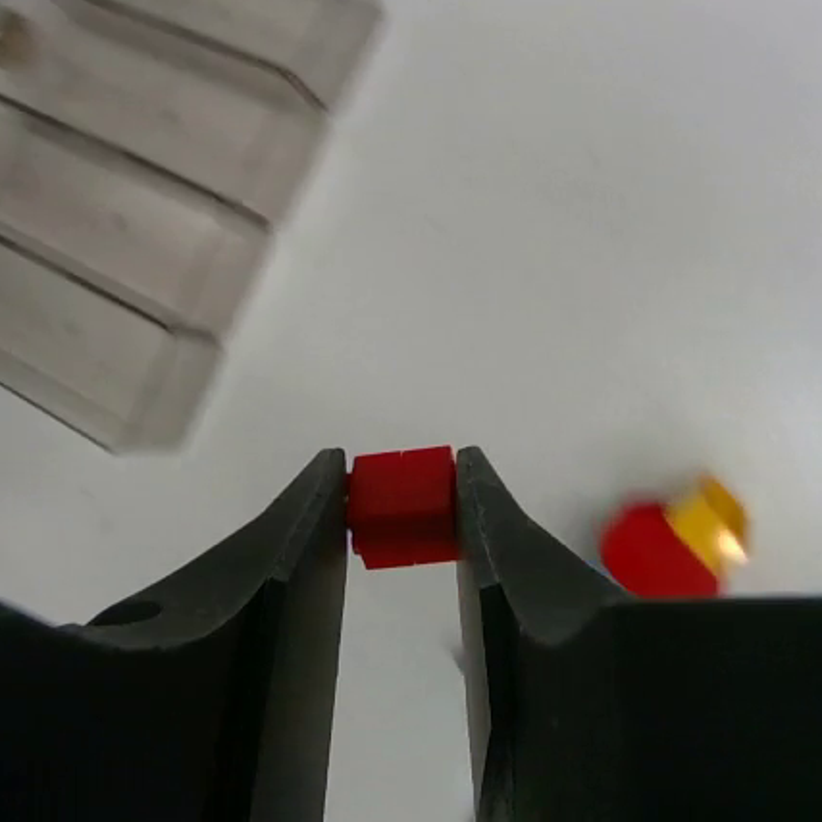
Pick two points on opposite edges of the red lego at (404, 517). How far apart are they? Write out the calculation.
True size ≈ 2.0 cm
Opposite edges: (397, 450), (409, 565)
Size in the image = √((409 - 397)² + (565 - 450)²) = 116 px
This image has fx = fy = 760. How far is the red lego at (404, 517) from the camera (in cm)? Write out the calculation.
Depth = focal length · true size / size in the image = 760 · 2.0 / 116 = 13.1 cm
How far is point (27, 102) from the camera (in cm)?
53.0
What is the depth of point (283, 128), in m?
0.482
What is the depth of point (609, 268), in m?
0.427
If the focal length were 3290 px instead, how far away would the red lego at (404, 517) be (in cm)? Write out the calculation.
Depth = focal length · true size / size in the image = 3290 · 2.0 / 116 = 56.7 cm
